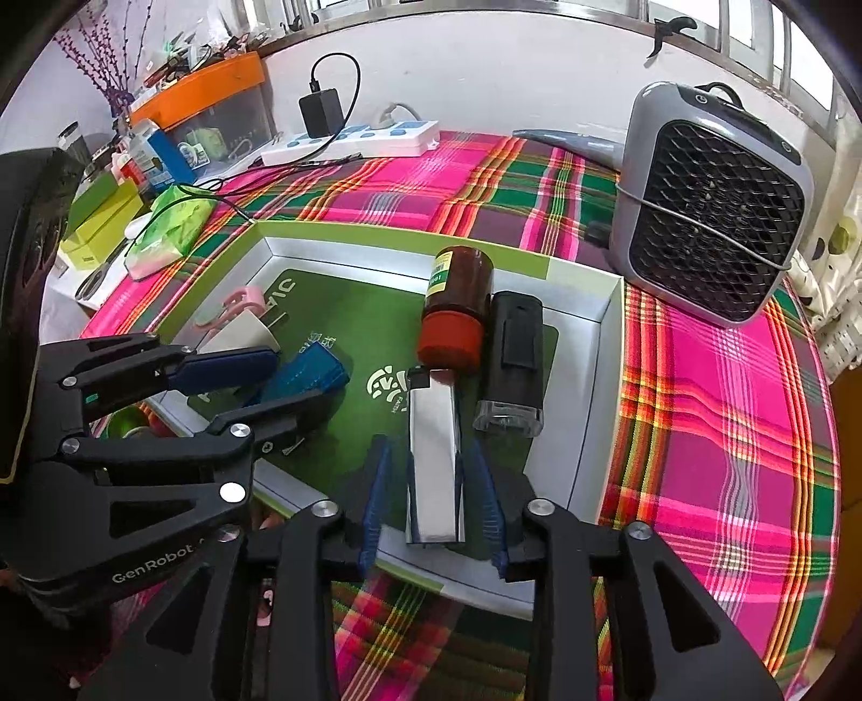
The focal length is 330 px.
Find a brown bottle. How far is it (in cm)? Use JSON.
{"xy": [458, 308], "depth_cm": 13.9}
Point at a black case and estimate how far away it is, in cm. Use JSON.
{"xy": [512, 356], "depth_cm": 13.0}
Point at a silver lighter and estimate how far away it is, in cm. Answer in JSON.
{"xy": [433, 459], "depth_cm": 12.5}
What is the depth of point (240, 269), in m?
0.204
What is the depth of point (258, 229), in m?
0.207
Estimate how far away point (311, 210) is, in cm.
26.4
